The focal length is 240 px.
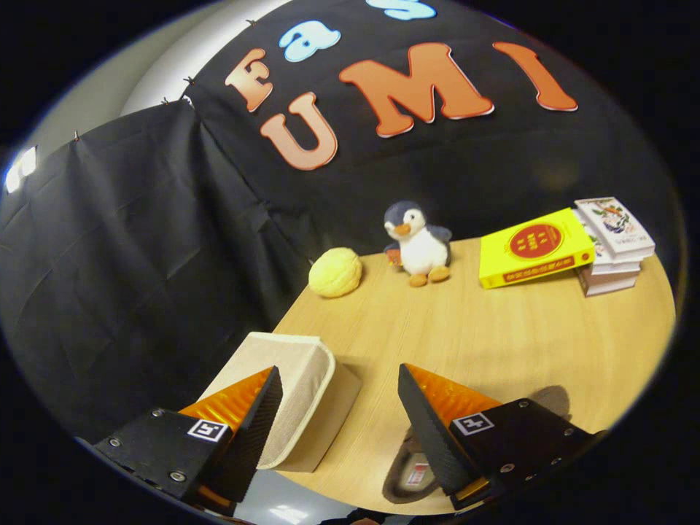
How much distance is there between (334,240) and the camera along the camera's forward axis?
105.4cm

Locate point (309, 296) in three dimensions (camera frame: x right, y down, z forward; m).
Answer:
(-0.132, 0.127, 0.767)

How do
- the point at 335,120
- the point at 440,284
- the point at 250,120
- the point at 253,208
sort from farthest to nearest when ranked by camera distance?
the point at 253,208, the point at 250,120, the point at 335,120, the point at 440,284

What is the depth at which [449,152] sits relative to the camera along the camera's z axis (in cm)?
56.6

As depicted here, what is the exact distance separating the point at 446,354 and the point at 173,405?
3.333 ft

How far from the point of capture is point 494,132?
0.454 metres

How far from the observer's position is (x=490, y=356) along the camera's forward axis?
340 millimetres

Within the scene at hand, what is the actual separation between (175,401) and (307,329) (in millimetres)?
717

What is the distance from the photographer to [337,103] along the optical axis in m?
0.594

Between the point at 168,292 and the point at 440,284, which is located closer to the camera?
the point at 440,284

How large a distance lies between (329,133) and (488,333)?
0.787 metres

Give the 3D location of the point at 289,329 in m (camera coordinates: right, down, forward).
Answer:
(-0.175, 0.224, 0.661)

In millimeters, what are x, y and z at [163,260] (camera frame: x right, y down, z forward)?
(-730, -18, 736)

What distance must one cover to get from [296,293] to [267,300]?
0.501 ft

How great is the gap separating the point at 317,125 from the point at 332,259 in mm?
526

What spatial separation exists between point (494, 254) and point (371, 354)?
15.06 inches

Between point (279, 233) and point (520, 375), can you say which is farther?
point (279, 233)

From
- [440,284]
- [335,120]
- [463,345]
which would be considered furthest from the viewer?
[335,120]

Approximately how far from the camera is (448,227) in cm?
73.0

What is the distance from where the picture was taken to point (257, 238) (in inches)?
40.71

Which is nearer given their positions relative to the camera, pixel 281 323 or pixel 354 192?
pixel 281 323

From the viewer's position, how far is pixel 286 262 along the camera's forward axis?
111.6 centimetres

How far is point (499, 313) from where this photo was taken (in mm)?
405
